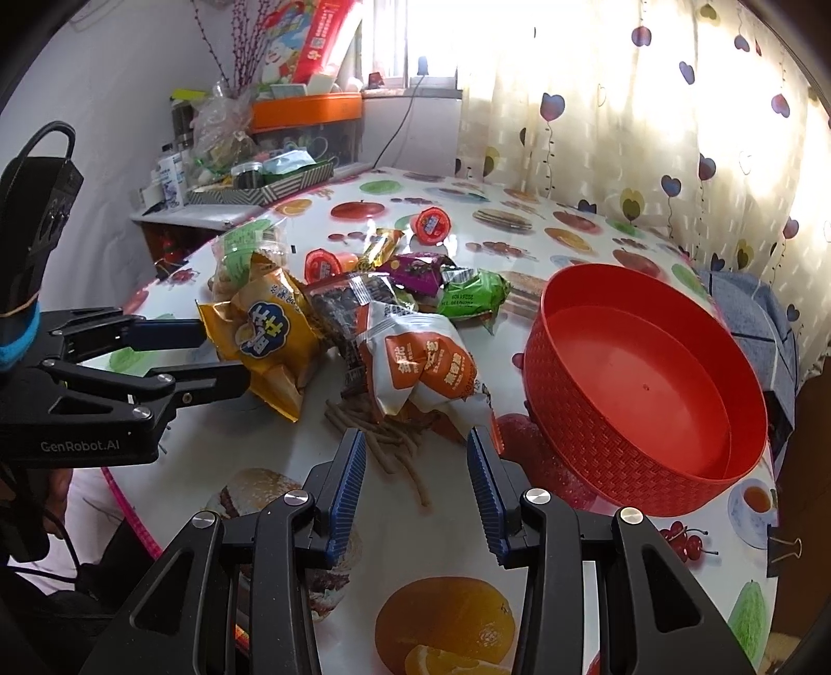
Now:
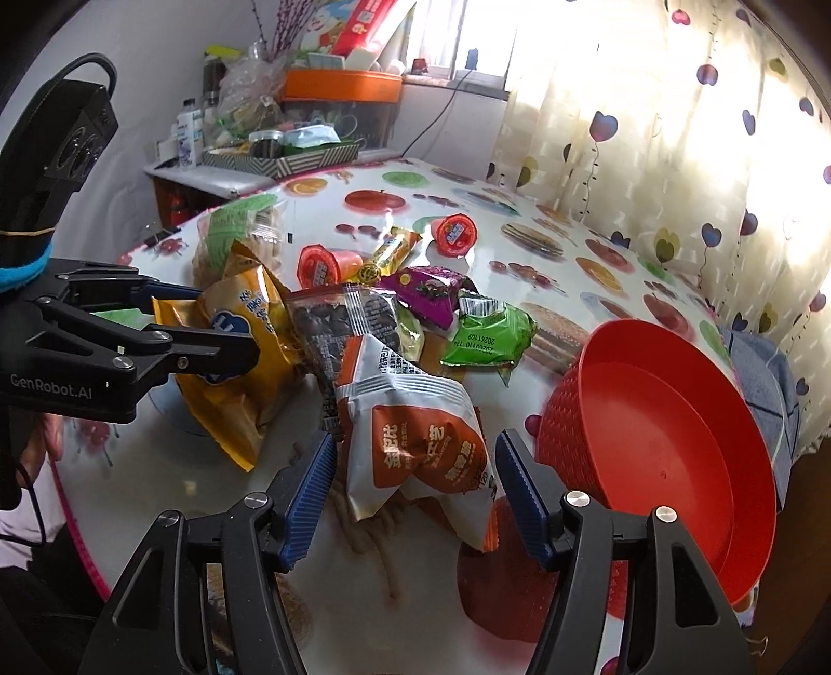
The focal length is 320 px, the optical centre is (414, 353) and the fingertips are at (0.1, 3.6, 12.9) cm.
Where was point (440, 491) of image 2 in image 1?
[444, 396]
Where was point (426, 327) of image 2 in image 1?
[418, 301]
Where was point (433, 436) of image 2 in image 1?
[430, 348]
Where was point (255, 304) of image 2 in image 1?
[283, 294]
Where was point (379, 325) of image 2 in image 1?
[380, 297]
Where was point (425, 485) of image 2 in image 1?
[431, 390]
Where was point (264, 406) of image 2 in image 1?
[299, 372]
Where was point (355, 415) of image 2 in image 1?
[373, 348]
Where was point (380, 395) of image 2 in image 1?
[389, 330]
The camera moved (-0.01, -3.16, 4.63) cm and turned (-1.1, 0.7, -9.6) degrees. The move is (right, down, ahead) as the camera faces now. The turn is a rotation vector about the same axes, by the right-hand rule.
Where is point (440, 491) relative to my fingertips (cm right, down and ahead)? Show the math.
Match in image 1: (444, 396)
Lens distortion: too large to triangulate
Depth by eye: about 11.4 cm
Right of the camera: about 1.0 cm
Down from the camera: about 5.3 cm
From the fingertips = (right, down, depth) - fingertips = (1.0, 5.3, 11.4) - (0.1, 3.6, 12.9) = (0.9, 1.7, -1.5) cm
If I closed now, would that point be between the fingertips? maybe
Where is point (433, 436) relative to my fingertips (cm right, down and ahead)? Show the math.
Match in image 1: (430, 348)
Lens distortion: small
Without the rotation = (430, 348) rotated by (1.1, -0.7, 9.6) degrees = (427, 344)
Disparity in y = 344 - 436 = -92 px
Pixels from centre = 344 - 353 = -9 px
Depth = (focal length * move down - pixels from centre * move ahead) / disparity = (320 * (-3.16) - (-9) * 4.63) / (-92) = (-1011.2 - (-41.67)) / (-92) = -969.53 / (-92) = 10.5 cm
Right of the camera = (x - centre x) * depth / focal length = (433 - 414) * 10.5 / 320 = 0.6 cm
Down from the camera = (y - centre y) * depth / focal length = (436 - 353) * 10.5 / 320 = 2.7 cm
From the fingertips = (right, down, depth) - fingertips = (0.6, 2.7, 10.5) - (0.1, 3.6, 12.9) = (0.5, -0.9, -2.4) cm
If I closed now, would that point be between the fingertips? maybe
